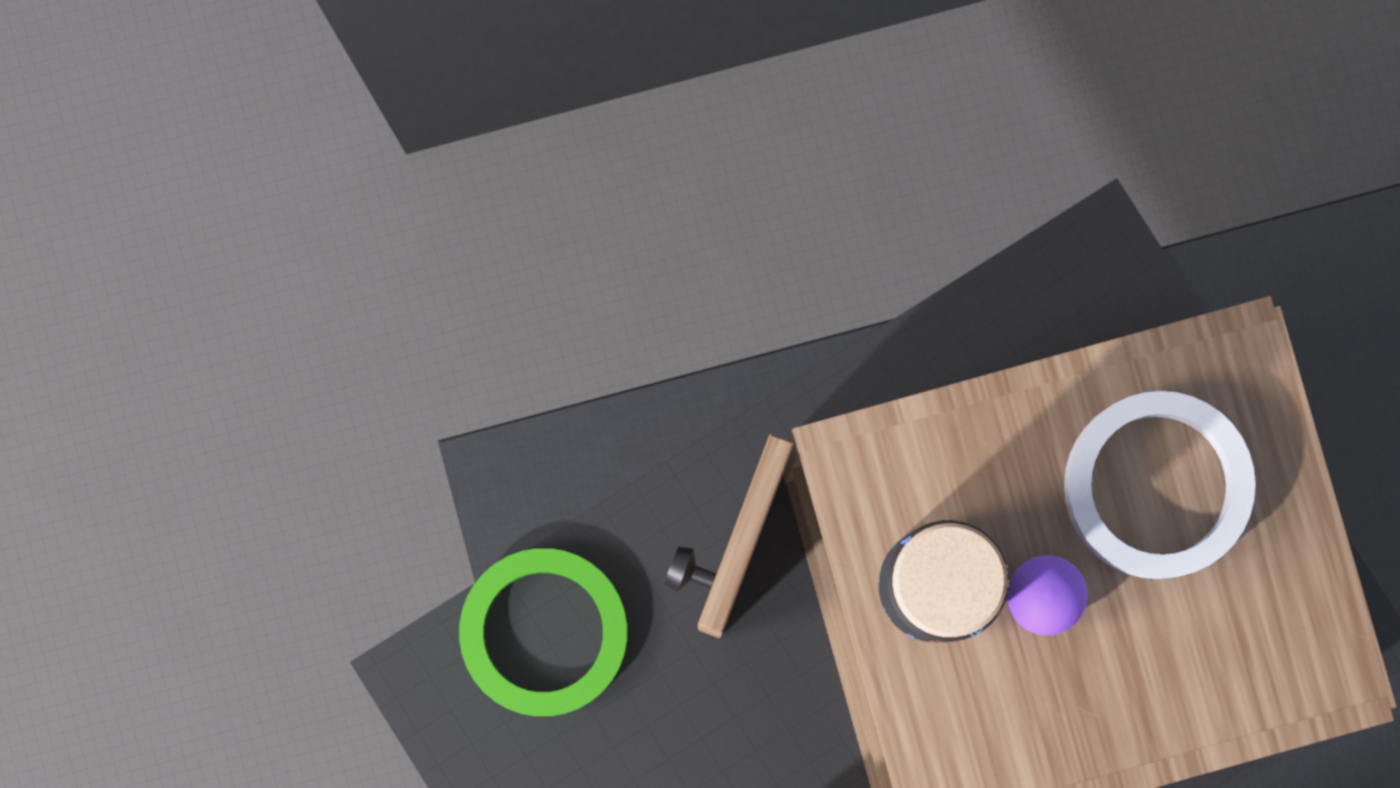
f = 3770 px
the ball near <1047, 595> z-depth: 2.00m
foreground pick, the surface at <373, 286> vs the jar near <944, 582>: The jar near <944, 582>
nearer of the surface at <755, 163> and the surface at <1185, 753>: The surface at <1185, 753>
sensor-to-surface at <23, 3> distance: 3.33m
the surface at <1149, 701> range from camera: 2.04m
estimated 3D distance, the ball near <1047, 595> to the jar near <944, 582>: 0.11m
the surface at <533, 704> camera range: 2.37m
